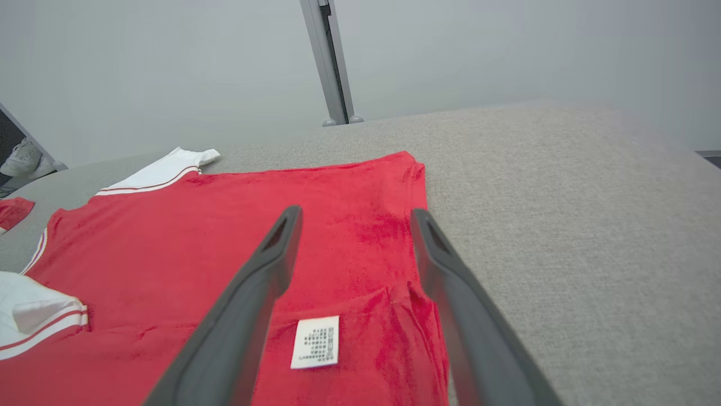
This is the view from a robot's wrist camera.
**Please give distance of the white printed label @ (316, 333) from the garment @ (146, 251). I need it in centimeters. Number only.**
20.4

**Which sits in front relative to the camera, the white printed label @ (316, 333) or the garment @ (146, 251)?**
white printed label

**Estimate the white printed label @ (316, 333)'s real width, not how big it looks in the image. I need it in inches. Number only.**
1.0

